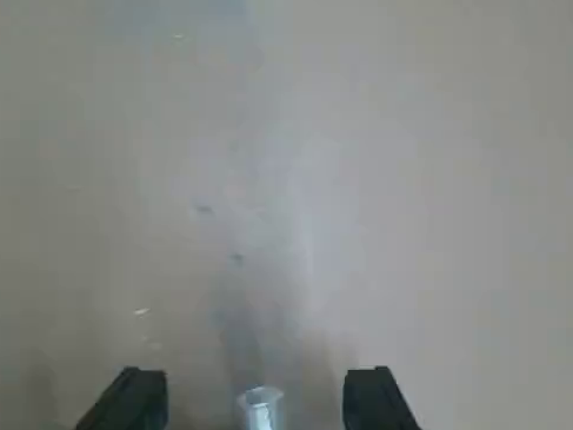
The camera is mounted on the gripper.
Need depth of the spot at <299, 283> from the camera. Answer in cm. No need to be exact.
25 centimetres or so.
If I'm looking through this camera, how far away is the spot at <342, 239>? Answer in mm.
Around 251 millimetres.
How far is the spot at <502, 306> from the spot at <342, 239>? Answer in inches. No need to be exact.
Roughly 4 inches in a straight line.
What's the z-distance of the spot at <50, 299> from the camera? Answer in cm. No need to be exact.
It's 24 centimetres away.
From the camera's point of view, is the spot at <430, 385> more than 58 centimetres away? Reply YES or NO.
NO
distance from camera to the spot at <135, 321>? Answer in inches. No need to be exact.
It's about 9 inches away.
